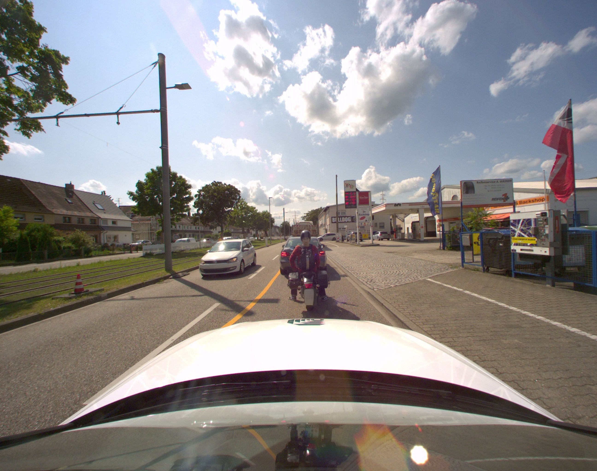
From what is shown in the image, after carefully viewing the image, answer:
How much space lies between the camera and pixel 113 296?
6532 mm

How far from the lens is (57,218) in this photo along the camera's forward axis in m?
30.4

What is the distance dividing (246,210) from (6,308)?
172ft

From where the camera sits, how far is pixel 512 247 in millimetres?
5896

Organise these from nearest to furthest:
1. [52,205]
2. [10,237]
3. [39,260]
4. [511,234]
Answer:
[511,234] → [39,260] → [10,237] → [52,205]

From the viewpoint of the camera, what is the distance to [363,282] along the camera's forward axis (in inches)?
271

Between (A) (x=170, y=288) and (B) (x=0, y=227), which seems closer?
(A) (x=170, y=288)

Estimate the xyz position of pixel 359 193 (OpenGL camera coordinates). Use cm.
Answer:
(645, 458, -2554)

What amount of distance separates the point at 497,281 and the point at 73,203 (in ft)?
165

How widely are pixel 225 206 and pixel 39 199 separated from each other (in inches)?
933

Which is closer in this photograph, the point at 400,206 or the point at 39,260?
the point at 39,260

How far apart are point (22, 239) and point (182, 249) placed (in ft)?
40.8

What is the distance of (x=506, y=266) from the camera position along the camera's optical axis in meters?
6.50

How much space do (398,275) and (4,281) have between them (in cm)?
1618

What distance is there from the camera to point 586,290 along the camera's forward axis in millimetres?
4769

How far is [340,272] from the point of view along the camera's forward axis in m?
8.88

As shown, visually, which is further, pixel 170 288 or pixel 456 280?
pixel 170 288

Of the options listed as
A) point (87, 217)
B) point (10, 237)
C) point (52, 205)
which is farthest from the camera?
point (87, 217)

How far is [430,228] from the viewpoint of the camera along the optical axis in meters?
42.0

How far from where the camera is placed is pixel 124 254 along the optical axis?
28415 mm

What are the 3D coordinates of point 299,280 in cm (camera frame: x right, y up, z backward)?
(-5, -95, -463)

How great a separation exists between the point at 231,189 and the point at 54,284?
3361cm

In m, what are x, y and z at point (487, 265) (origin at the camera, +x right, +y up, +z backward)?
(6.21, -1.06, -7.51)
